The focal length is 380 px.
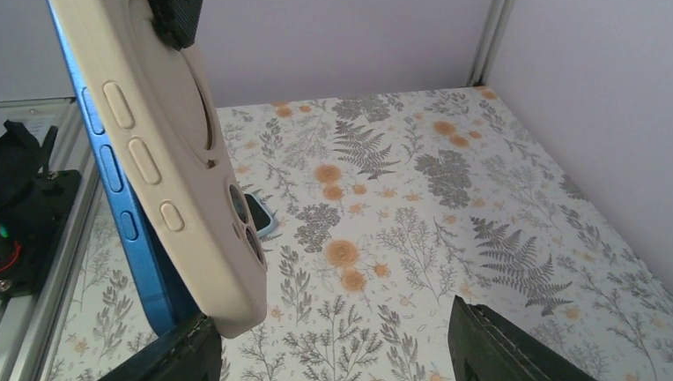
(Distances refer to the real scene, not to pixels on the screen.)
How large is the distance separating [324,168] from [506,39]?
454 mm

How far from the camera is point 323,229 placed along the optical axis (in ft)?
1.665

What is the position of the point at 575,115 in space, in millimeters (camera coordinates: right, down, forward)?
(370, -117, 584)

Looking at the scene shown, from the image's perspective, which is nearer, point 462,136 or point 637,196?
point 637,196

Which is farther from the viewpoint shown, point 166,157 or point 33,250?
point 33,250

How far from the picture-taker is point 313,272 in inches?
18.15

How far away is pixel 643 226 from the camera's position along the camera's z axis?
495mm

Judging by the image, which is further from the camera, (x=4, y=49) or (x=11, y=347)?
(x=4, y=49)

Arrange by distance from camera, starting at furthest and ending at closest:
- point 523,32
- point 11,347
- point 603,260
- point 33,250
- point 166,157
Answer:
point 523,32, point 603,260, point 33,250, point 11,347, point 166,157

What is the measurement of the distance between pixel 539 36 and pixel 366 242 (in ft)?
1.550

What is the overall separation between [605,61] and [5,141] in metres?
0.740

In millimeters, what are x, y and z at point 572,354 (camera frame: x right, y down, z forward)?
(254, 176, 403)

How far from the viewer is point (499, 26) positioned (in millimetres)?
734

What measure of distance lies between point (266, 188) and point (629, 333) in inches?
18.98

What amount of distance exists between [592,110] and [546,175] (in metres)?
0.112

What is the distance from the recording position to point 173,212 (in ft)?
0.282

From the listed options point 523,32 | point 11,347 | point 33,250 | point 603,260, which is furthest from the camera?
point 523,32

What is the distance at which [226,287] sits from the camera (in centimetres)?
9.0

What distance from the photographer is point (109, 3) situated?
0.288 ft

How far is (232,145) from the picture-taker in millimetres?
620

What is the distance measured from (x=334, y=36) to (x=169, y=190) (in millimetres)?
680

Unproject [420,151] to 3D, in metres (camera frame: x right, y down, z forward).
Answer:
(0.139, -0.065, 0.628)

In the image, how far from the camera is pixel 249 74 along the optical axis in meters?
0.724
